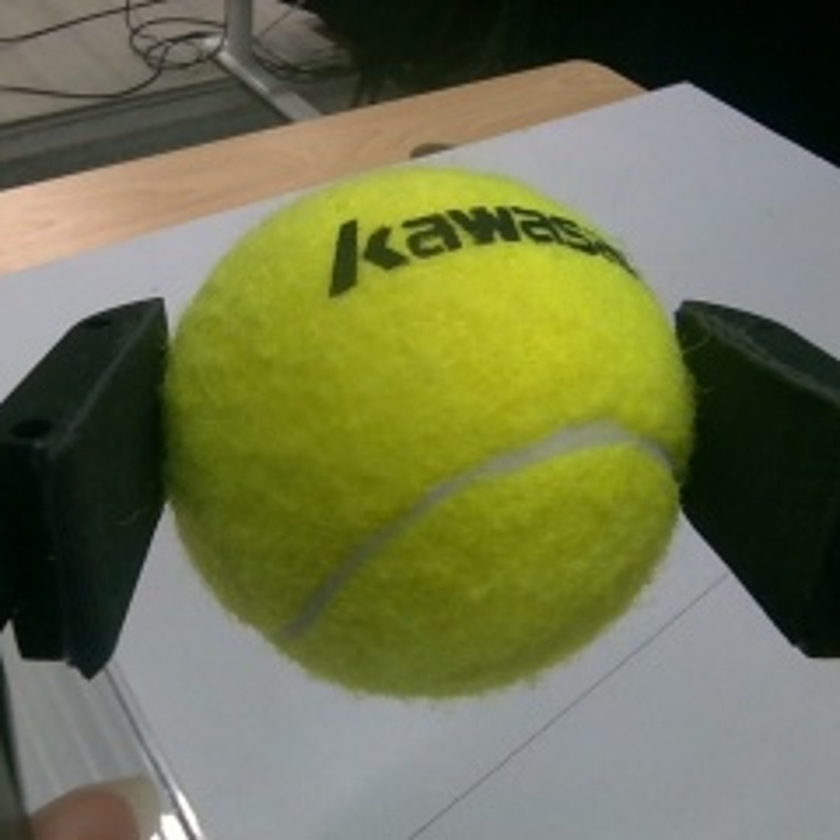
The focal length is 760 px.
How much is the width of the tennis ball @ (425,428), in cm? 5.6cm
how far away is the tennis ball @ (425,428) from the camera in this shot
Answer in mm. 66mm
